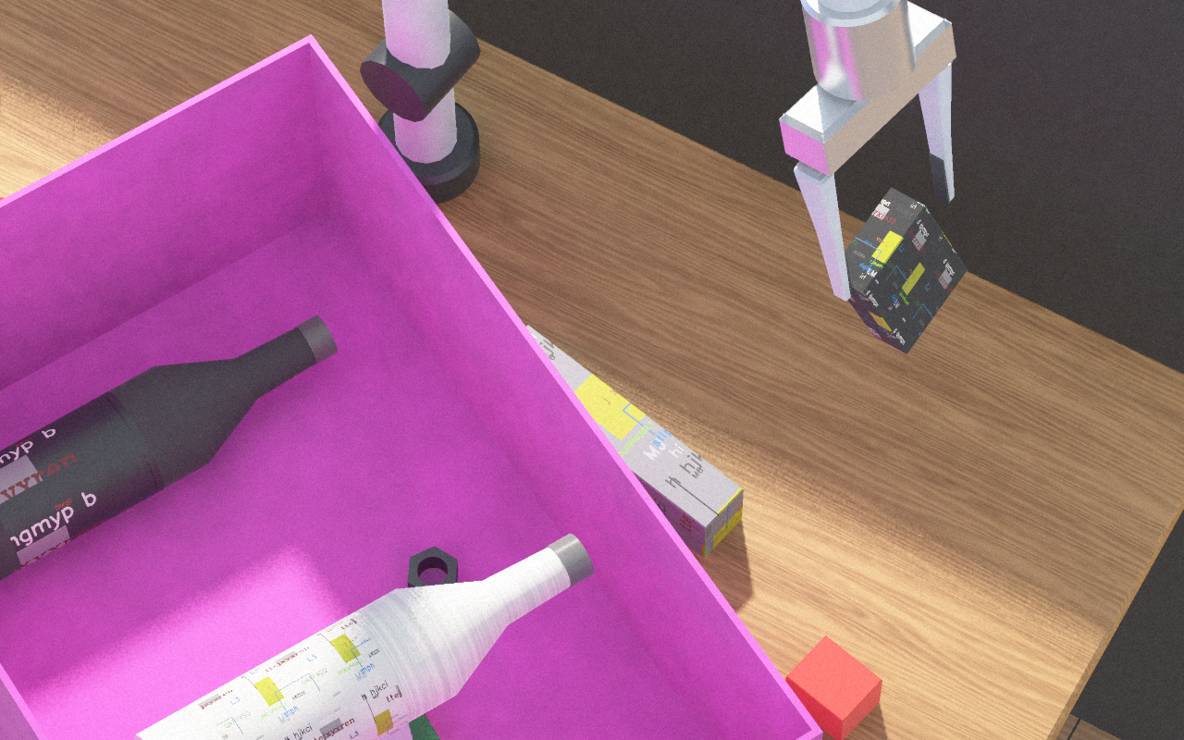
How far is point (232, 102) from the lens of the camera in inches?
108.20

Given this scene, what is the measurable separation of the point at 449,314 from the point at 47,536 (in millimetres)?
306

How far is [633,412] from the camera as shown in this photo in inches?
110.56

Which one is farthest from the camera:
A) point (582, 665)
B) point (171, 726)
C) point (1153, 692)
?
point (1153, 692)

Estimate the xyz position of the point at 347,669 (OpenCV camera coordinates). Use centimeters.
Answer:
(-14.9, 18.2, 252.4)

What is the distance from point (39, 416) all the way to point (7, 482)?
118 mm

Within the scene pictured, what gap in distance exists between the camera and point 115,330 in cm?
289.0

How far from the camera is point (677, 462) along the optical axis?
109.84 inches

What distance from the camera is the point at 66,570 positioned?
2801 millimetres

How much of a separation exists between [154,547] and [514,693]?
0.881ft

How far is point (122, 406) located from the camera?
2.776 m

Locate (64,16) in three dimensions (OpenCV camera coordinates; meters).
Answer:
(-0.384, -0.258, 3.019)

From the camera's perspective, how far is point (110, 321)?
2.881 meters

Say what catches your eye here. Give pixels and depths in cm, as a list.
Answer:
- block (834, 688): 272.0 cm

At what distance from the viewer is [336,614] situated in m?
2.784

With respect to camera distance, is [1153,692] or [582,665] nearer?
[582,665]

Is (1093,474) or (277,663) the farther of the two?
(1093,474)

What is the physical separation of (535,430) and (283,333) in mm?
244
